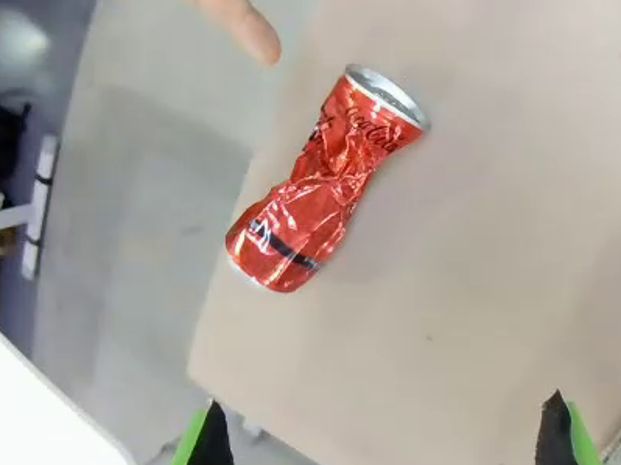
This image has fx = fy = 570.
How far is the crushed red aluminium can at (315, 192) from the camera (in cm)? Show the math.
Real size ~ 13.1 cm
Endpoints: (251, 278), (396, 85)
Size in the image = sqrt((396 - 251)**2 + (278 - 85)**2) = 241 px
Depth = focal length * real size / size in the image = 570 * 13.1 / 241 = 31.0 cm
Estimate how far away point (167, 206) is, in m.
1.365
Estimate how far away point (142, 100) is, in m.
1.320
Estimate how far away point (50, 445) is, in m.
0.729
